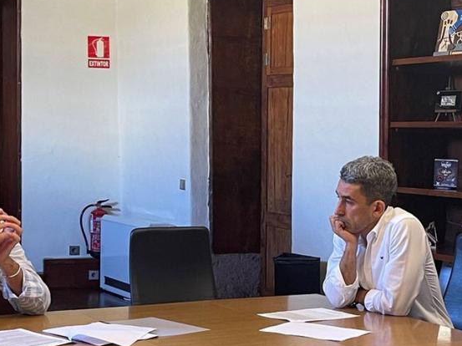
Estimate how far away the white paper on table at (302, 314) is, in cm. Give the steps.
Endpoints: (258, 314), (357, 316)
Physical size: about 35.5 cm
Size in pixels = sqrt((357 - 258)^2 + (316 - 314)^2) = 99 px
Focal length: about 990 px
Distance from the camera = focal length * physical size / size in pixels = 990 * 35.5 / 99 = 355.0 cm
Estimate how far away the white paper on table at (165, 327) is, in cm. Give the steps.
Endpoints: (110, 321), (208, 330)
Physical size: about 32.8 cm
Size in pixels = sqrt((208 - 110)^2 + (330 - 321)^2) = 98 px
Distance from the camera = focal length * physical size / size in pixels = 990 * 32.8 / 98 = 331.3 cm
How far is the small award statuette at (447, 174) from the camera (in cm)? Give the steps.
Endpoints: (445, 158), (445, 190)
Physical size: about 18.8 cm
Size in pixels = 190 - 158 = 32 px
Distance from the camera = focal length * physical size / size in pixels = 990 * 18.8 / 32 = 581.6 cm
